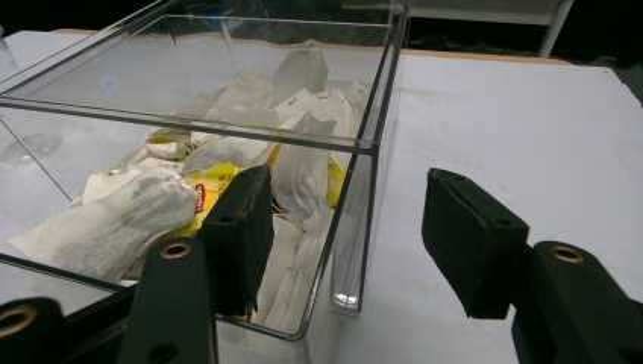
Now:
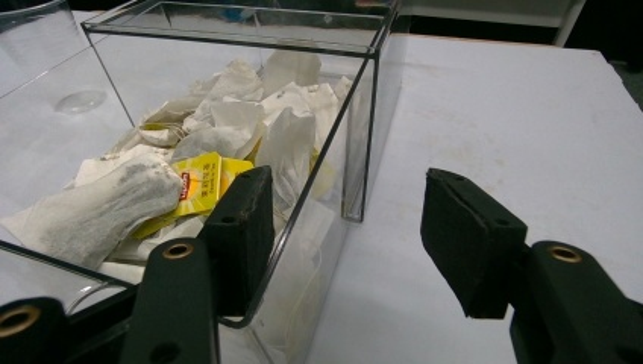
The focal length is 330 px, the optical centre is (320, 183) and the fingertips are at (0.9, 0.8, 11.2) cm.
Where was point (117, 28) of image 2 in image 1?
[26, 101]
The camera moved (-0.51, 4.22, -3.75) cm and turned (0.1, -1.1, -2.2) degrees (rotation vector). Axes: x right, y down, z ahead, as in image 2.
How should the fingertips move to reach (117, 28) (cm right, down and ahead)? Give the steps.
In image 1: (26, 101)
Lens distortion: small
Without the rotation = (26, 101) rotated by (-0.1, 1.1, 2.2) degrees = (41, 92)
Disparity in x = 41 - 117 = -76 px
Pixels from centre = 41 - 320 = -279 px
Depth = (focal length * move right - pixels from centre * move ahead) / disparity = (330 * (-0.51) - (-279) * (-3.75)) / (-76) = (-168.3 - 1046.25) / (-76) = -1214.55 / (-76) = 16.0 cm
Right of the camera = (x - centre x) * depth / focal length = (117 - 320) * 16.0 / 330 = -9.8 cm
Down from the camera = (y - centre y) * depth / focal length = (28 - 183) * 16.0 / 330 = -7.5 cm
From the fingertips = (right, down, depth) - fingertips = (-9.8, -7.5, 16.0) - (0.9, 0.8, 11.2) = (-10.7, -8.3, 4.8) cm
Would the fingertips close on that exact spot? no
